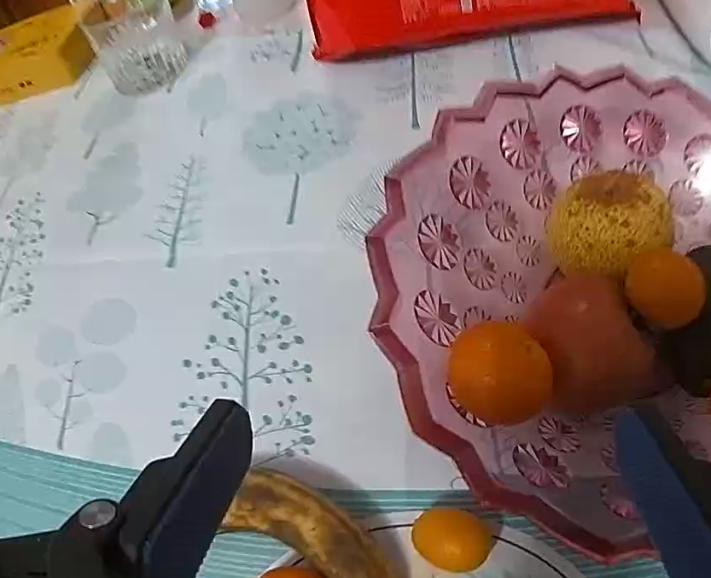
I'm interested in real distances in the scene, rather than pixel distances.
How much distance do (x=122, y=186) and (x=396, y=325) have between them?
27.0 centimetres

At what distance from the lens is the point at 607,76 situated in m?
0.272

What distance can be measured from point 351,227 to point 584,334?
16.6 centimetres

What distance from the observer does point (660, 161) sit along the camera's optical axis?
0.283 metres

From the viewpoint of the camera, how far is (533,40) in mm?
397

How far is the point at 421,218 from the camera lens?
0.845 ft

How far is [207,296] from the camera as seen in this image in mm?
318

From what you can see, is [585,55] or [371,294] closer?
[371,294]

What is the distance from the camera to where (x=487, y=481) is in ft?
0.598

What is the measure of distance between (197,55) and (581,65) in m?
0.346

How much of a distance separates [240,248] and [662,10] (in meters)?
0.458

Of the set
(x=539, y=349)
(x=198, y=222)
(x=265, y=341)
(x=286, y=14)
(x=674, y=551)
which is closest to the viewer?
(x=674, y=551)

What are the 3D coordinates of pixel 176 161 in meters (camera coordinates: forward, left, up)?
(0.379, 0.140, 0.095)

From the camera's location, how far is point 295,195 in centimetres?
34.6

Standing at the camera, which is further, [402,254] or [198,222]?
[198,222]

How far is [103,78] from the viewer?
1.503 ft

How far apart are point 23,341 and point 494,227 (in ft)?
1.080

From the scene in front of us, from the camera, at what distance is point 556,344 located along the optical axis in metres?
0.215

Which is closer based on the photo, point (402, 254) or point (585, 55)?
point (402, 254)

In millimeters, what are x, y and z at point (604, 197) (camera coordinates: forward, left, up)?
(242, -126, 46)

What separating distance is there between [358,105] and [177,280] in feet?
0.603

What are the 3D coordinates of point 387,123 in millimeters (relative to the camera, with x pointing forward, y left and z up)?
(367, -21, 120)

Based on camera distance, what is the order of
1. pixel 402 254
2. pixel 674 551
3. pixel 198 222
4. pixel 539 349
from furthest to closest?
pixel 198 222, pixel 402 254, pixel 539 349, pixel 674 551
